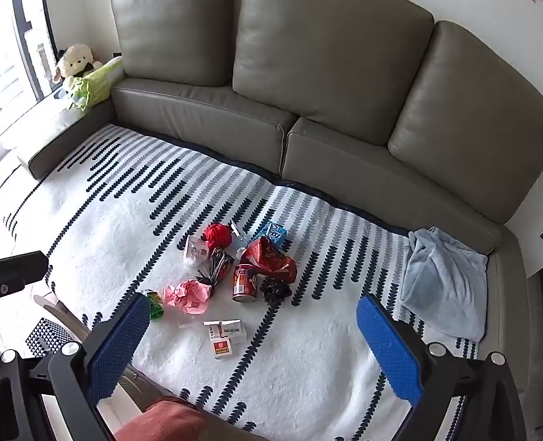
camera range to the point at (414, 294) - 66.2 cm
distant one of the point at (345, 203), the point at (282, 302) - The point at (345, 203)
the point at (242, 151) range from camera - 93.1 cm
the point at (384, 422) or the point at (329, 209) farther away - The point at (329, 209)
